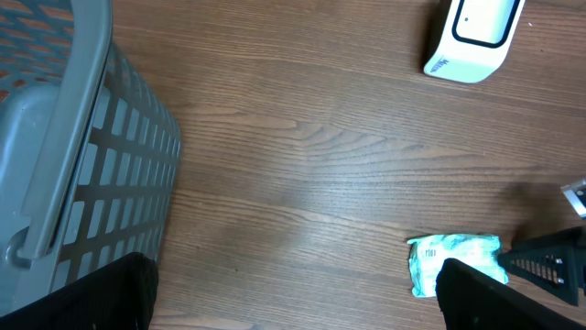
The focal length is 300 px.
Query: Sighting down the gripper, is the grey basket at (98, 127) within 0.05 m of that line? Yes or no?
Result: No.
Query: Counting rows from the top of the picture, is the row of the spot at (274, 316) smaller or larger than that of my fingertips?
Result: Larger.
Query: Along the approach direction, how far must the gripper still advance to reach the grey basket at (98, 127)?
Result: Roughly 10.2 cm.
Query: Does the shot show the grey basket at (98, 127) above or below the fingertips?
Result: Above.
